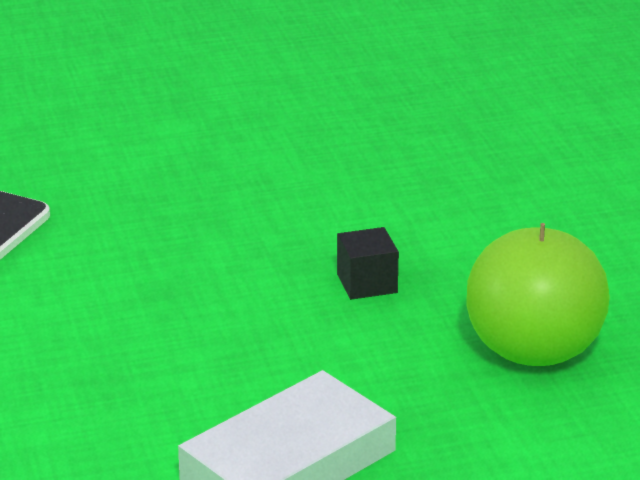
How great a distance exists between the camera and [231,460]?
0.917m

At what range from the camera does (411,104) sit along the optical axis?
130.1cm

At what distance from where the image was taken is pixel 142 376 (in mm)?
1018

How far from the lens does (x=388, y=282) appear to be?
1.085m

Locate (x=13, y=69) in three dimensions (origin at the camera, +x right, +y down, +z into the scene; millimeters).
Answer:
(-224, -124, 1348)

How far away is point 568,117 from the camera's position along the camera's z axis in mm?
1285

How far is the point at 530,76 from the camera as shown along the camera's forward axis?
1340 millimetres

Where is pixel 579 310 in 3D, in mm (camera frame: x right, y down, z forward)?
(139, 38, 988)

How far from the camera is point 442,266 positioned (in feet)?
3.663

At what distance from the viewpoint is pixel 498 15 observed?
1.431 metres

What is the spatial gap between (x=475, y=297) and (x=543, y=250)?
45 millimetres

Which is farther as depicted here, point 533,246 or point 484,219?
point 484,219

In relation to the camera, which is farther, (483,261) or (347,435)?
(483,261)

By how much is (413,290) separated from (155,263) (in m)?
0.158

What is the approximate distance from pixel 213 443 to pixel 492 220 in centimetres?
30.8

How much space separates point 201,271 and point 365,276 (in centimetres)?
10.3

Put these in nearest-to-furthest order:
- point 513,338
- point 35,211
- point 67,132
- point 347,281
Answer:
point 513,338, point 347,281, point 35,211, point 67,132
